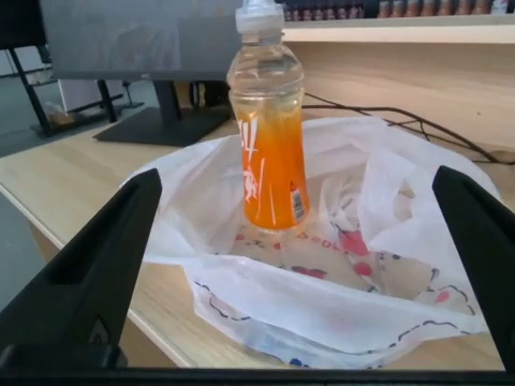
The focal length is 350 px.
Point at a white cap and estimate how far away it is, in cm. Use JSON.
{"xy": [260, 18], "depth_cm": 27.6}
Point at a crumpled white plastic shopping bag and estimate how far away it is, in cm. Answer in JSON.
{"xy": [393, 311], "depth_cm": 22.9}
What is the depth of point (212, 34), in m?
0.59
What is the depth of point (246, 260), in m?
0.27
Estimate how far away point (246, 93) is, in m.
0.30
